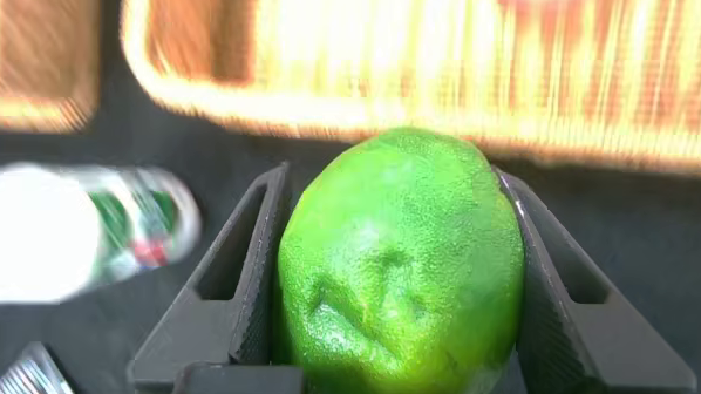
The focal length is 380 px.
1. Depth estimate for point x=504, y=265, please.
9.3 centimetres
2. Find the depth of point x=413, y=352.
8.0 centimetres
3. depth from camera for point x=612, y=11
20.5 centimetres
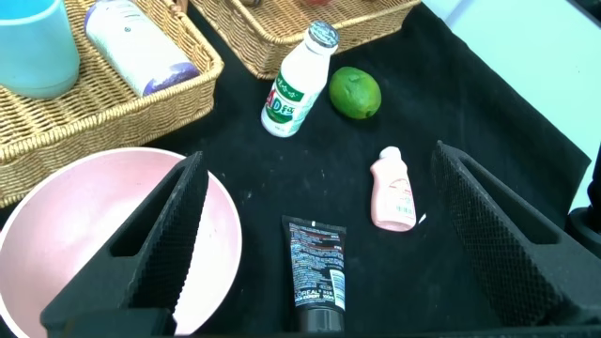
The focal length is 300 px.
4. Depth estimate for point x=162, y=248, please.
7.8 centimetres
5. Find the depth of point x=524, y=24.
62.8 centimetres
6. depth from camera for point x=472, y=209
9.4 centimetres
